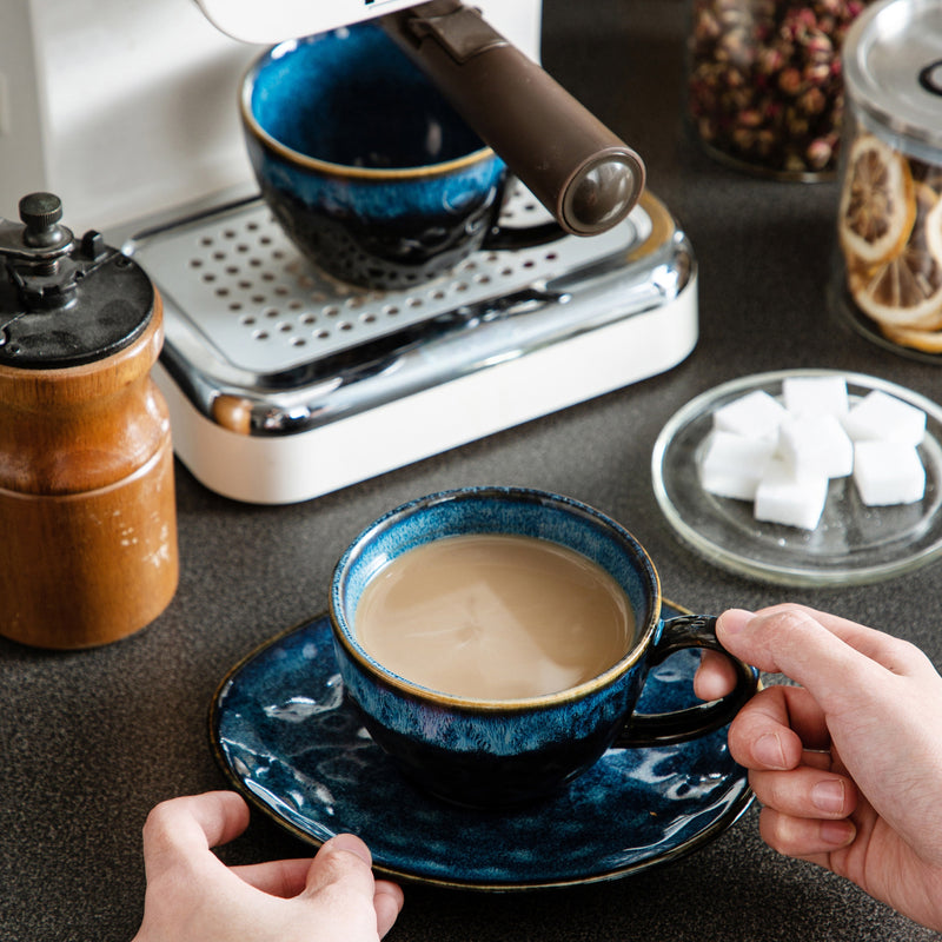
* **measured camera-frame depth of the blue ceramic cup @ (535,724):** 61.2 cm.
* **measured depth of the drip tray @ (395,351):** 77.7 cm.
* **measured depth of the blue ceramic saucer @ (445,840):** 64.6 cm.
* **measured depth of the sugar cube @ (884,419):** 78.6 cm.
